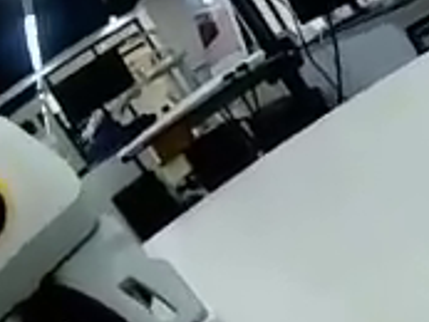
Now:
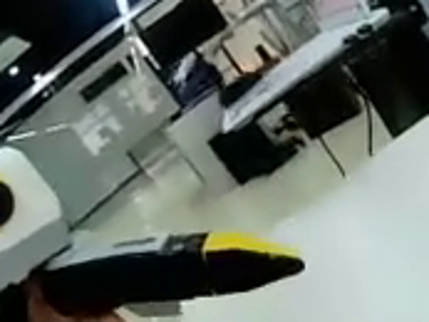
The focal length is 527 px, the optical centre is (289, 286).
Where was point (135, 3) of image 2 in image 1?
[48, 60]
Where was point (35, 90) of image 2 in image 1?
out of view
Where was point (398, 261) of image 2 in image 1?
[246, 231]
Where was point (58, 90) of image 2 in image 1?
out of view
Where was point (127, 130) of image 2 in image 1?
hidden
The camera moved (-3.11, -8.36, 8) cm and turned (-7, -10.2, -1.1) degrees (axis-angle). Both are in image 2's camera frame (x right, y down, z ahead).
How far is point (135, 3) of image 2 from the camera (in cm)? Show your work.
Match in image 1: (48, 60)
Lens distortion: too large to triangulate
Depth ≈ 508.3 cm
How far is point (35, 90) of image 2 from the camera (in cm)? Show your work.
Match in image 1: out of view, so can't triangulate
Depth ≈ 494.5 cm
